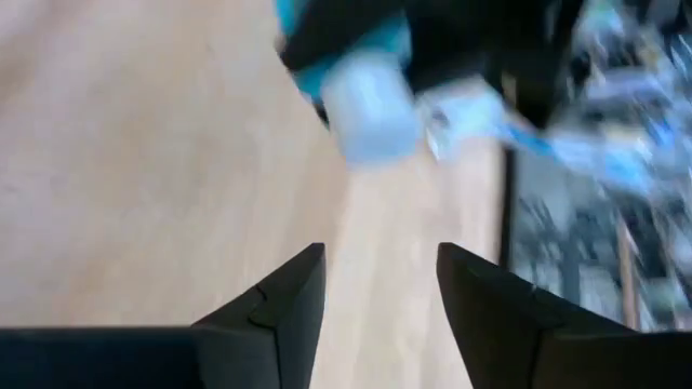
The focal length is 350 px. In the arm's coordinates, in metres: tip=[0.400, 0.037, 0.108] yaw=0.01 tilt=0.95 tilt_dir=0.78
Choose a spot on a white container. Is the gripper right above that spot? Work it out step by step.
White container: at (375, 125)
Going straight down, the gripper lands at: (216, 266)
Gap right in the picture: about -0.014 m (as if seen from straight overhead; perspective puts the point's pixel right of the landing spot)
Gap up in the picture: about 0.036 m
Picture right, in the arm's axes = (cos(yaw), sin(yaw)) = (cos(0.01), sin(0.01)) = (1.000, 0.010)
Picture up, in the arm's axes = (-sin(yaw), cos(yaw)) = (-0.010, 1.000)
Move = gap right * picture right + gap up * picture up = -0.014 * (1.000, 0.010) + 0.036 * (-0.010, 1.000) = (-0.014, 0.036) m
Target = tip + move = (0.400, 0.037) + (-0.014, 0.036) = (0.386, 0.073) m
Distance to move = sqrt((-0.014)^2 + 0.036^2) = 0.039 m
Lined up (within 0.02 m)? 0.039 >= 0.02, so no
